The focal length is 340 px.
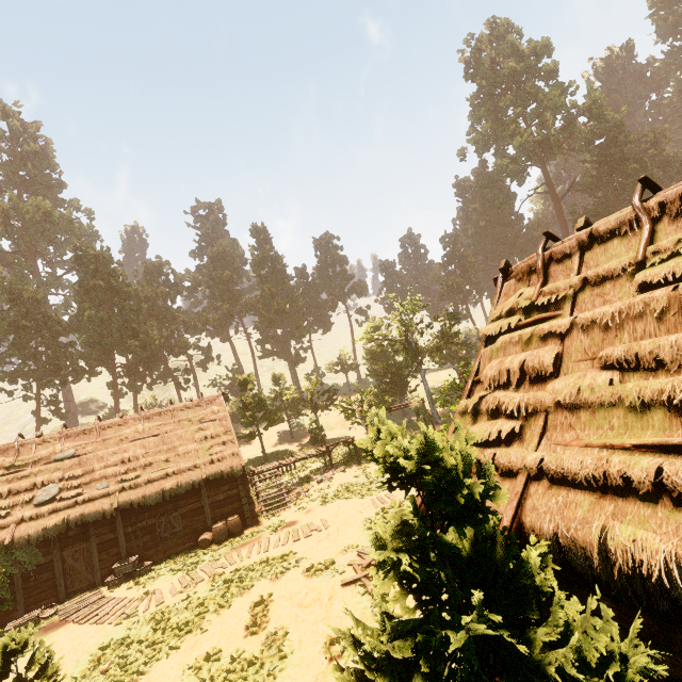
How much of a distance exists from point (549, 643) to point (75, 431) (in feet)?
80.2

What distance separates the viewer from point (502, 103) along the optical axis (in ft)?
161

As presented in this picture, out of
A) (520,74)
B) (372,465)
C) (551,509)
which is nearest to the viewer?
(551,509)

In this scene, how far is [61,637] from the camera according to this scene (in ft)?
40.6

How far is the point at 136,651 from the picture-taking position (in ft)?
35.3

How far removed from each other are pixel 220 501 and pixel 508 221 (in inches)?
2471

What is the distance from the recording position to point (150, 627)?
11.7 metres

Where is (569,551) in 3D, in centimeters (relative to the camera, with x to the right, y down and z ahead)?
(287, 264, 428)

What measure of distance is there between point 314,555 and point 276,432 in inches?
1403

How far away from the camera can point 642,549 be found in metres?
3.58

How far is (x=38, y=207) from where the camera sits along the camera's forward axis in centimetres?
4700

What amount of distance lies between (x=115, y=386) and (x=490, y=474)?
4985 cm

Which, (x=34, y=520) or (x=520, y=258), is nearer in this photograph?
(x=34, y=520)

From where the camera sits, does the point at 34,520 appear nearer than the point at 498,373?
No

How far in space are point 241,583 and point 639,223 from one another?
626 inches

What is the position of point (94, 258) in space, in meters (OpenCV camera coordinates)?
(-30.29, -10.14, 41.88)

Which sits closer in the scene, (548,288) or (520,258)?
(548,288)

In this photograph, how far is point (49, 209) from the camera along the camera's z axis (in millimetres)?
47656

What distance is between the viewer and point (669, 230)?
5.58 metres

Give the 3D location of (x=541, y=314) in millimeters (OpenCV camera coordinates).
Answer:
(4096, -532, 6953)

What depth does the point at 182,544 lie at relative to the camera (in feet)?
58.4

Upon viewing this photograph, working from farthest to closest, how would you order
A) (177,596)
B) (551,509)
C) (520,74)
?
(520,74), (177,596), (551,509)

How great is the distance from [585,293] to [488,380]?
2411mm
